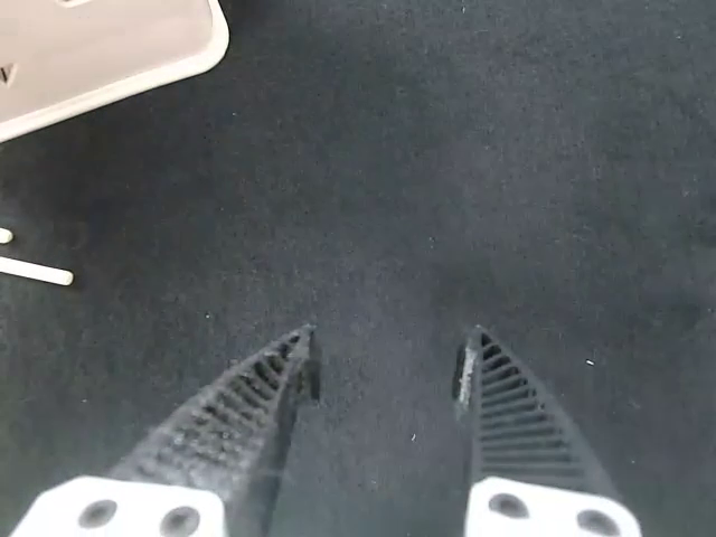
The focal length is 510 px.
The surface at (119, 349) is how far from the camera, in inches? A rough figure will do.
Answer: Roughly 8 in from the viewpoint.
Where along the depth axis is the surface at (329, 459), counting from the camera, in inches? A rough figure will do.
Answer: That's 8 in.
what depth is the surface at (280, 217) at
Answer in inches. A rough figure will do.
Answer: It's roughly 8 in from the lens.
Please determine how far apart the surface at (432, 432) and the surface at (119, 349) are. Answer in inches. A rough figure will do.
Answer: Somewhere around 5 in.
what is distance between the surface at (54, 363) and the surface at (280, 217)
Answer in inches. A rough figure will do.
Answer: approx 4 in
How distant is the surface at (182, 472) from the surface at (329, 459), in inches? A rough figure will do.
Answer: They're about 5 in apart.
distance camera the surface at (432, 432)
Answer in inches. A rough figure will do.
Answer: Somewhere near 8 in.
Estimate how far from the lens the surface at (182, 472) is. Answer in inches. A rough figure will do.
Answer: The camera is 3 in from the surface at (182, 472).
